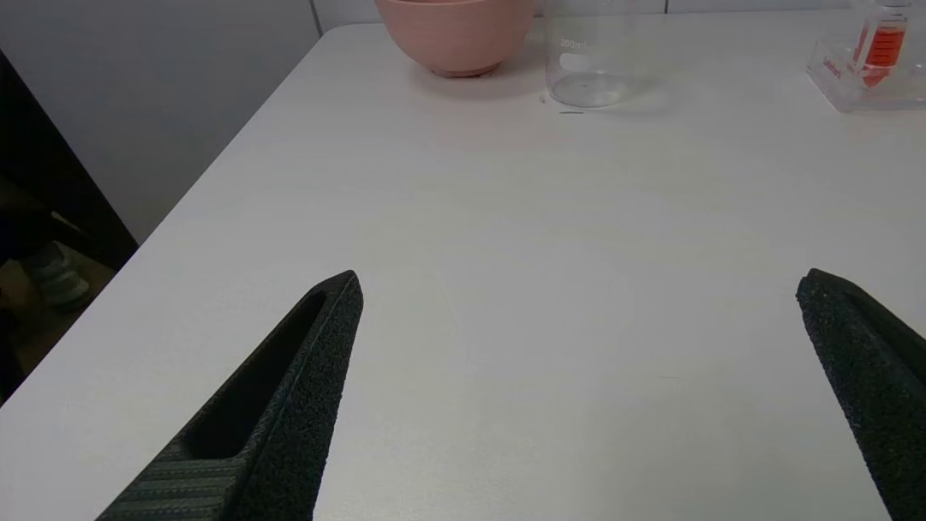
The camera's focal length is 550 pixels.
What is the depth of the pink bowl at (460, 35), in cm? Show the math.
Physical size: about 11.5 cm
Edge pixels: (392, 38), (524, 38)
Size in the image = 524 - 392 = 132 px
Distance = focal length * physical size / size in the image = 550 * 11.5 / 132 = 47.9 cm
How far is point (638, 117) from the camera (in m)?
0.440
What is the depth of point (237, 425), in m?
0.079
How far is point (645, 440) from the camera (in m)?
0.238
